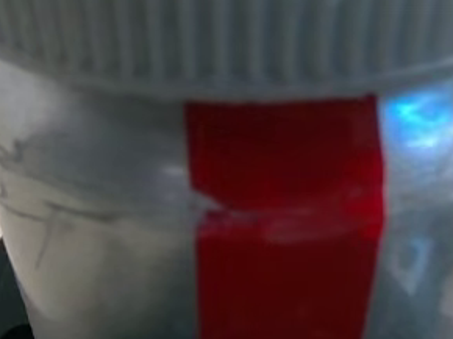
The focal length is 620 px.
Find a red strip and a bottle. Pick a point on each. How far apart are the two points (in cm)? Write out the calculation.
Red strip: at (292, 171), depth ≈ 5.5 cm
Bottle: at (256, 22), depth ≈ 4.9 cm
Gap in the image plane ≈ 1.3 cm
Depth gap = 5.5 - 4.9 = 0.6 cm
Straight-line distance = sqrt(gap in the image plane^2 + depth gap^2) = sqrt(1.3^2 + 0.6^2) = 1.4 cm
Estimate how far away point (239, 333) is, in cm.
6.2
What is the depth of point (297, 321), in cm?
6.1
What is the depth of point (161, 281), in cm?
6.0
